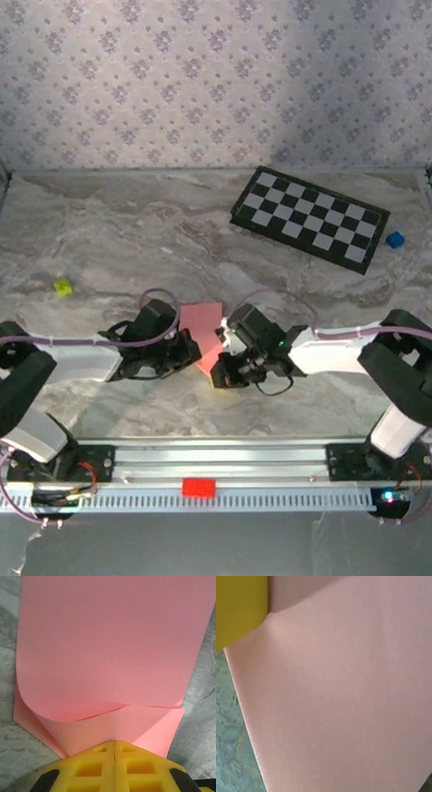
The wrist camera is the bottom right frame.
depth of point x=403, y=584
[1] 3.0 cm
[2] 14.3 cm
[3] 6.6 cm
[3] 6.6 cm
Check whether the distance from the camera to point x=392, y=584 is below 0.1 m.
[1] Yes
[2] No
[1] Yes
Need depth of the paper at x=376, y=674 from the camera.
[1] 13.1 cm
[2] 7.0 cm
[2] 7.0 cm
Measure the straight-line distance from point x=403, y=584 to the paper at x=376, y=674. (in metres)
0.016 m
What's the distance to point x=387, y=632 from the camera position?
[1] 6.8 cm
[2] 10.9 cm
[1] 6.8 cm
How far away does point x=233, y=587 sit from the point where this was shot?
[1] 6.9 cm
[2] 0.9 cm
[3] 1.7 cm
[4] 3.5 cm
[1] 6.9 cm
